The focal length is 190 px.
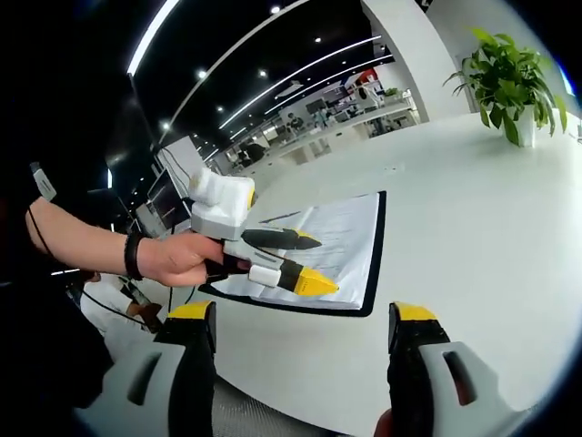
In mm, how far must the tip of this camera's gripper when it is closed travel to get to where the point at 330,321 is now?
128

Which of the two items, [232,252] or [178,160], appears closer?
[232,252]

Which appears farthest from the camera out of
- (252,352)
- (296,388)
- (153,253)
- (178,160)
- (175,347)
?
(178,160)

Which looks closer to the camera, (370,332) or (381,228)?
(370,332)

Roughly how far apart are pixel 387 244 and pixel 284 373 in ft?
0.808

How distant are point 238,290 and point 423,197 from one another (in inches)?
17.01

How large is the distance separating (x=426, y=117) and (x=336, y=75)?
4.216m

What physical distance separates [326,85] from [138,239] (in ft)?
21.075

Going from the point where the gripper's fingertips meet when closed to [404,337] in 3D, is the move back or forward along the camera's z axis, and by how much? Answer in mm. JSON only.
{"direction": "back", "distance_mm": 39}

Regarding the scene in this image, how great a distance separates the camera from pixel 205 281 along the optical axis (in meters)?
0.226

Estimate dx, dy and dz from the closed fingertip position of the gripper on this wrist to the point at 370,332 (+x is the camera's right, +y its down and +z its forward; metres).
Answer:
(0.080, 0.065, 0.059)

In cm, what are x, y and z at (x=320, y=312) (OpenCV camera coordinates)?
(3.1, 12.5, 24.6)

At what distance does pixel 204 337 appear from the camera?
9.6cm

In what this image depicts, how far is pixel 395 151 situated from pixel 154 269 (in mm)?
770

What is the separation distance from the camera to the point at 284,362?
0.199m

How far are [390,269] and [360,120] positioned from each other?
251.7 centimetres

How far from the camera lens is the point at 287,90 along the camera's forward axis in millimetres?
4838

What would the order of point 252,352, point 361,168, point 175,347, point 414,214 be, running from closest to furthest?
point 175,347, point 252,352, point 414,214, point 361,168

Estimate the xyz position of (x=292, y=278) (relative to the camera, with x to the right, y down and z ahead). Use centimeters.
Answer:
(-0.6, 5.8, 19.7)

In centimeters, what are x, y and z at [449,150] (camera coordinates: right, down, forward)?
(46.2, -21.9, 41.9)

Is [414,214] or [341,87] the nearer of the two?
[414,214]

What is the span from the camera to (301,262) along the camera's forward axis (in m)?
0.348

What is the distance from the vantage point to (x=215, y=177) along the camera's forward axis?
18.3cm

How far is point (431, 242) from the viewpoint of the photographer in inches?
9.37

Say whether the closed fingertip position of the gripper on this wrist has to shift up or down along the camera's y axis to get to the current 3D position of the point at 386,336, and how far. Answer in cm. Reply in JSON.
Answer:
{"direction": "down", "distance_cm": 6.4}

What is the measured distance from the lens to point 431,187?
0.341 metres

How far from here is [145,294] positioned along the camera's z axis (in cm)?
137.8
